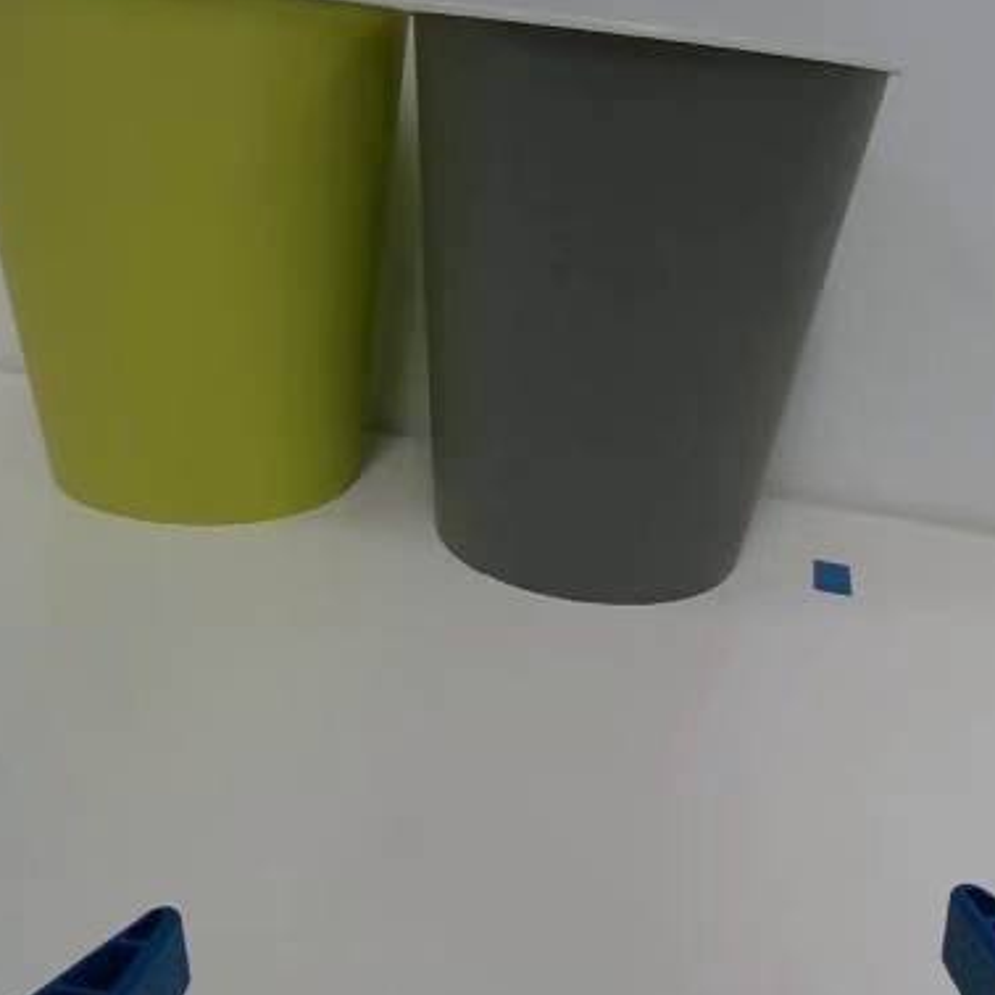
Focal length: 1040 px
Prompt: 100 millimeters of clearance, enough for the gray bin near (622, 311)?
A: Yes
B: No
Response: B

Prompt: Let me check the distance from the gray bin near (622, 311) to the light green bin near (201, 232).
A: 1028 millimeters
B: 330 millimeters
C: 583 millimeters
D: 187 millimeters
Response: D

